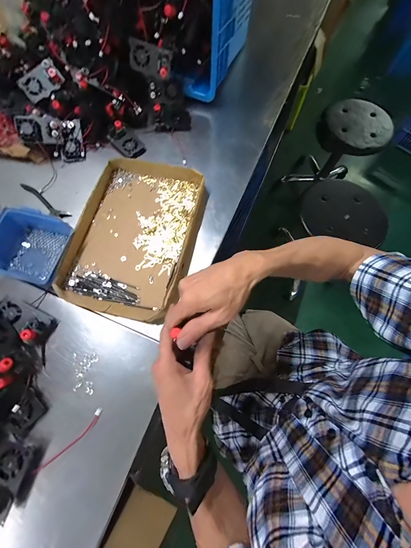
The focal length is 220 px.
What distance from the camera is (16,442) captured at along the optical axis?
1.127 ft

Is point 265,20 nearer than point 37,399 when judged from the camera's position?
No

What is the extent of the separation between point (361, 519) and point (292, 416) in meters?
0.168

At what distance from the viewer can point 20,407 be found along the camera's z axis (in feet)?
1.163

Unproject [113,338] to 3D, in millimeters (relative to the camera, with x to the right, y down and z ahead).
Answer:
(-167, 118, 409)

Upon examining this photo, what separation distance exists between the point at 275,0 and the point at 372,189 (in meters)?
1.101

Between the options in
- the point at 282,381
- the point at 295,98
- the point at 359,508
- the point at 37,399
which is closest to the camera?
the point at 359,508

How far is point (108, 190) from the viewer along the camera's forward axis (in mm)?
510

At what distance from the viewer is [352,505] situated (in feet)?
0.619

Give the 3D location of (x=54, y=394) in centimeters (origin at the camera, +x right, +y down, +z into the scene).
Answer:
(-25.1, 20.1, 37.5)

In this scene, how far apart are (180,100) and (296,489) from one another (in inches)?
31.03

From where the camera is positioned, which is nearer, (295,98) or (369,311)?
(369,311)

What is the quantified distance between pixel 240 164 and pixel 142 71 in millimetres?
313

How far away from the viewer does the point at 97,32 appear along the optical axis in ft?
1.618

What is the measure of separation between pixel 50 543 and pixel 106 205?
1.844ft

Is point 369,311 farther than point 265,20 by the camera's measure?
No

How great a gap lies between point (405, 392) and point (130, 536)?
94.2cm

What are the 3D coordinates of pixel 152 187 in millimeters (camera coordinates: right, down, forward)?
(-122, -199, 516)

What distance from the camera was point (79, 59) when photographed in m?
0.526

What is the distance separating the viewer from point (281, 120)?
1382mm

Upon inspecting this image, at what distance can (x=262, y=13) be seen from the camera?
3.452ft

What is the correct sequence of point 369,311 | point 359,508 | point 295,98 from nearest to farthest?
point 359,508, point 369,311, point 295,98

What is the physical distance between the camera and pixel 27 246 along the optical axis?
465mm
